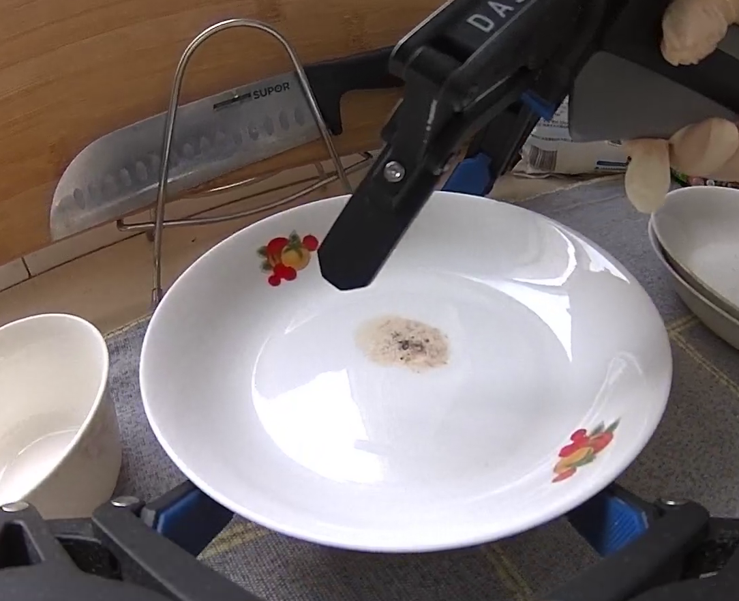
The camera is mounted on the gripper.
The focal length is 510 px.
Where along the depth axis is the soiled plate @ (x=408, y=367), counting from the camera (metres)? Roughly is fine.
approximately 0.18 m

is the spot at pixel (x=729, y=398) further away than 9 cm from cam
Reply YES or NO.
YES

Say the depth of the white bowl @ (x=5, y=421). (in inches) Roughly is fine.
approximately 7 in

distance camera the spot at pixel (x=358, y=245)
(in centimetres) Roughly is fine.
approximately 14 cm

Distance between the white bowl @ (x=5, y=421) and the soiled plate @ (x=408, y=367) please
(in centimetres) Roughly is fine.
approximately 19 cm

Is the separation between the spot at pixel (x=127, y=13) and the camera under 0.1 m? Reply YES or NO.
NO

